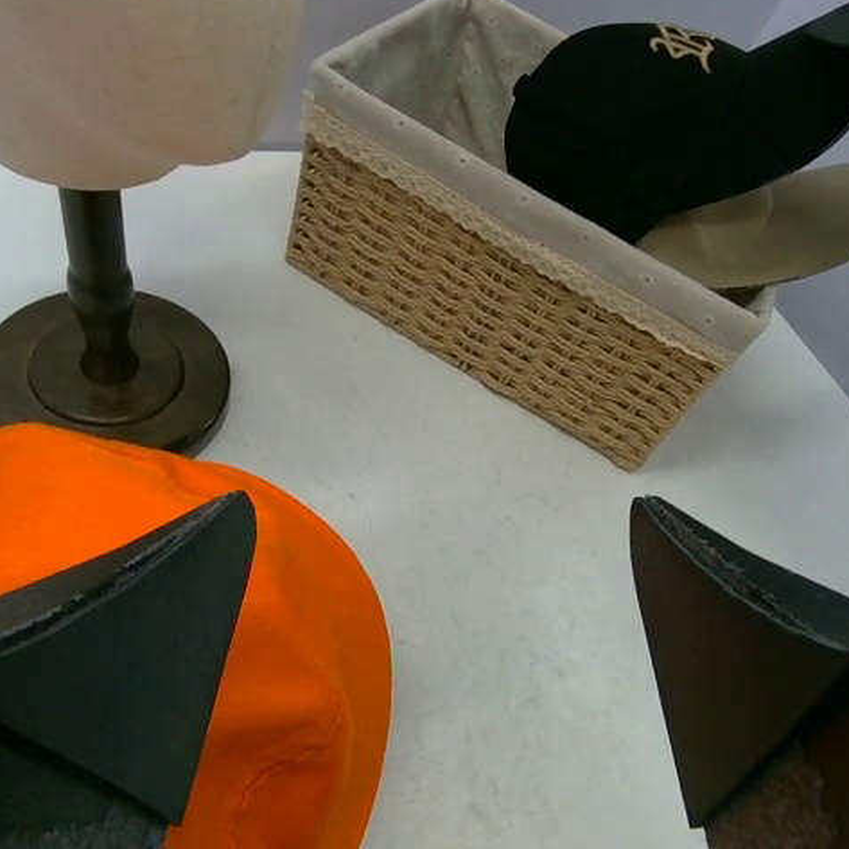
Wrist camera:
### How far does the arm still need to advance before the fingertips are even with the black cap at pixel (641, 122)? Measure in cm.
The black cap at pixel (641, 122): 34.0 cm.

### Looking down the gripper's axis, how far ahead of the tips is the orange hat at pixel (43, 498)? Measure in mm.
Around 16 mm forward.

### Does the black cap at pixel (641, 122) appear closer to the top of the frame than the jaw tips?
Yep.

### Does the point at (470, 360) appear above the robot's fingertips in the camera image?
Yep.

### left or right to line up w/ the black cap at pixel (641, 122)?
Right, I think.

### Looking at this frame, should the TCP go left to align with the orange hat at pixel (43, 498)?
yep

